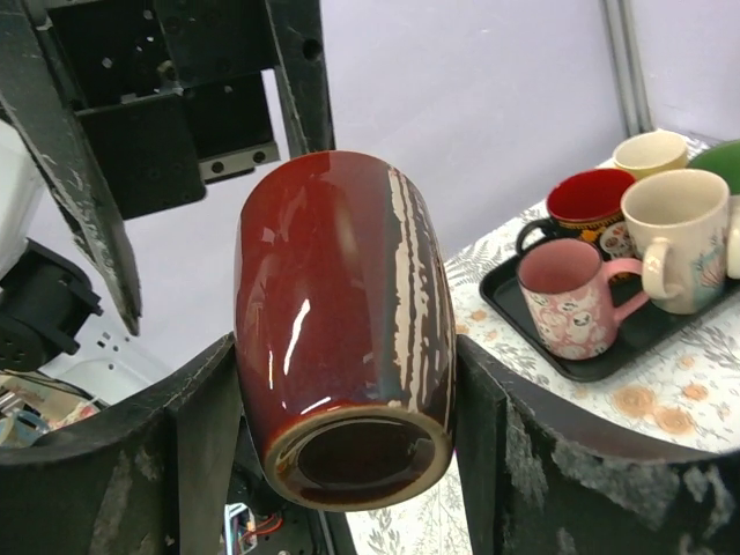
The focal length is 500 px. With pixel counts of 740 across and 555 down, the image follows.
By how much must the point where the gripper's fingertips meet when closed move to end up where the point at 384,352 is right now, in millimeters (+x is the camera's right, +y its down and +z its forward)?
(10, -4, -42)

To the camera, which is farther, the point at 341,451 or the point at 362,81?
the point at 362,81

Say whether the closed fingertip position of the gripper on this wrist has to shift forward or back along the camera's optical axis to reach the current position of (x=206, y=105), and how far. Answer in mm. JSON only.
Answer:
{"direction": "forward", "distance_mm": 57}

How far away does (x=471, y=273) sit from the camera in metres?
0.79

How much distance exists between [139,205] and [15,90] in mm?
70

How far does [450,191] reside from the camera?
33.30 inches

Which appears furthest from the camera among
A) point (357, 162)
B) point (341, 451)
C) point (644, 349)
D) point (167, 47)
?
point (644, 349)

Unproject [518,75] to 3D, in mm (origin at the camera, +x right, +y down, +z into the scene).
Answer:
(228, -311, 781)

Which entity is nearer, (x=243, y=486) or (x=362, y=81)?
(x=243, y=486)

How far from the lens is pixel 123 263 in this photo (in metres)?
0.17

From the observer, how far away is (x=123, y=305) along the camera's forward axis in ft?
0.53

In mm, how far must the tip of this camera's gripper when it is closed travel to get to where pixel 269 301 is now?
38

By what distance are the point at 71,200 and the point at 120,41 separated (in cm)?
6.6

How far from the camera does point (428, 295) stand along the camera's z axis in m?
0.12

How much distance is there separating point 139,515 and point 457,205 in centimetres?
82.8

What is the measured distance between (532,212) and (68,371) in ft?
2.26

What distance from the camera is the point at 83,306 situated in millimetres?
443

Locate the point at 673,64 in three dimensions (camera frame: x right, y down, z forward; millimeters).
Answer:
(440, -310, 744)

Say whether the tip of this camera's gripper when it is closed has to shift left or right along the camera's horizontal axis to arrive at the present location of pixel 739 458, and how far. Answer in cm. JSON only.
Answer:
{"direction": "right", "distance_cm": 3.8}

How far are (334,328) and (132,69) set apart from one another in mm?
145

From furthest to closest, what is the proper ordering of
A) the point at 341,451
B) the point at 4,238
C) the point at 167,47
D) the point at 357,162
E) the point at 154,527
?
1. the point at 4,238
2. the point at 167,47
3. the point at 357,162
4. the point at 341,451
5. the point at 154,527

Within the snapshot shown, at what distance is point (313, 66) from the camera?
183 mm

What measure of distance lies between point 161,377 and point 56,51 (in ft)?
1.28

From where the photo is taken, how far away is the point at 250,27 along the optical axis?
0.616ft

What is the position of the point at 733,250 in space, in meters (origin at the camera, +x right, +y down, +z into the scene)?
(0.366, -0.027, 0.516)

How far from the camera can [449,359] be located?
118mm

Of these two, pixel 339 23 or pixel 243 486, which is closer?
pixel 243 486
